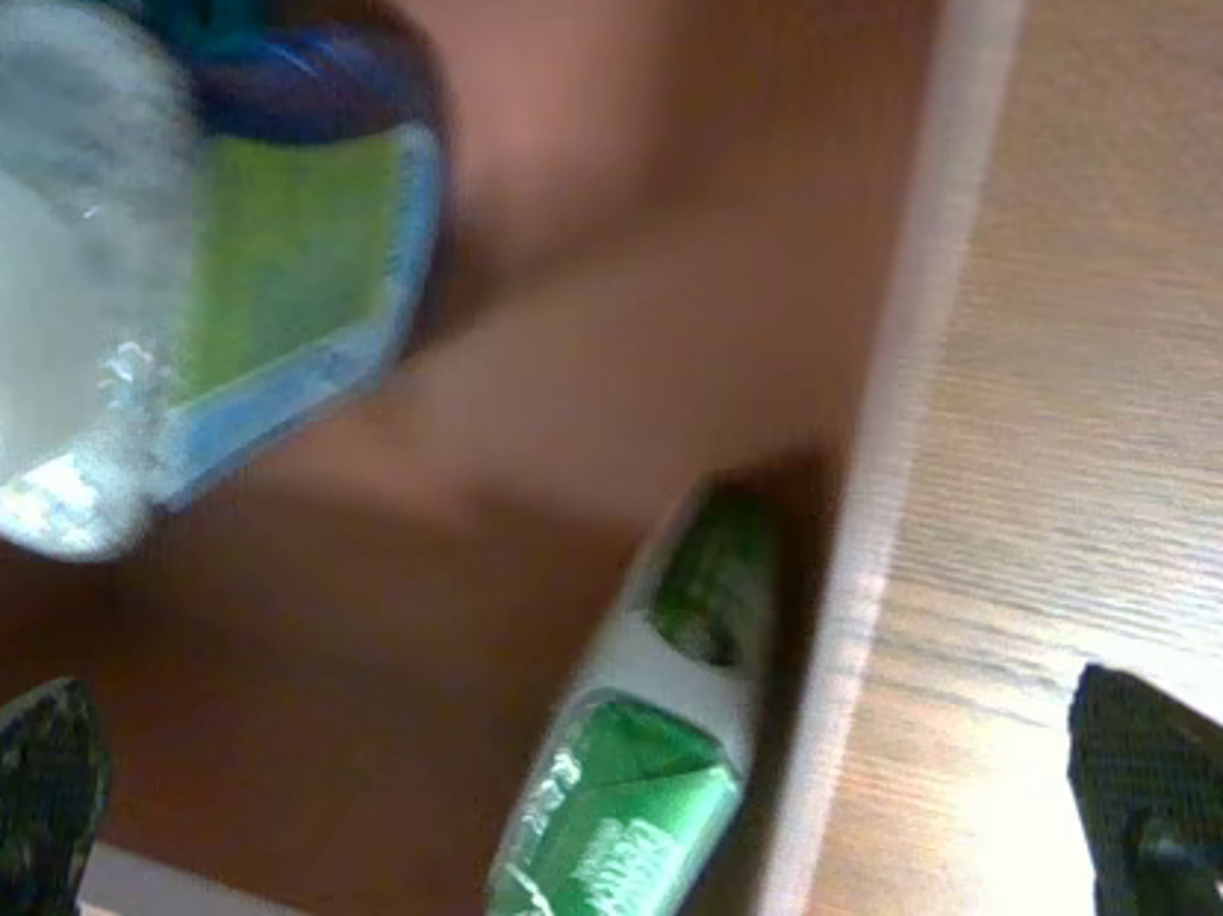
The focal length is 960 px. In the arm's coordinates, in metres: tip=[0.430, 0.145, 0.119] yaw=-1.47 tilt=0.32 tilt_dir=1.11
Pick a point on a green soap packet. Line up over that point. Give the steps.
Green soap packet: pixel (638, 779)
Where the gripper would land: (717, 397)
Error right in the image ≈ 0.000 m
Error up in the image ≈ -0.035 m
Image right, in the arm's axes = (cos(yaw), sin(yaw)) = (cos(-1.47), sin(-1.47)) = (0.101, -0.995)
Image up, in the arm's axes = (-sin(yaw), cos(yaw)) = (0.995, 0.101)
Move = error right · image right + error up · image up = 0.000 · (0.101, -0.995) + (-0.035) · (0.995, 0.101) = (-0.035, -0.004) m
Goal = tip + move = (0.430, 0.145) + (-0.035, -0.004) = (0.395, 0.141) m
Distance to move = √((-0.035)² + (-0.004)²) = 0.035 m
Already lined up (within 0.02 m)? 0.035 ≥ 0.02, so no
